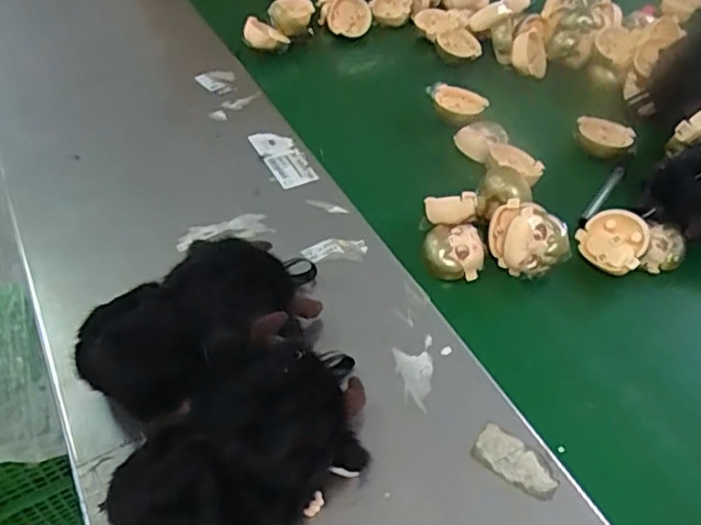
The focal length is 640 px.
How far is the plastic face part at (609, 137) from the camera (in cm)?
59.6
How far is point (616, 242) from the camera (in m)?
0.480
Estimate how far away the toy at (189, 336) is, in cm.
38.8
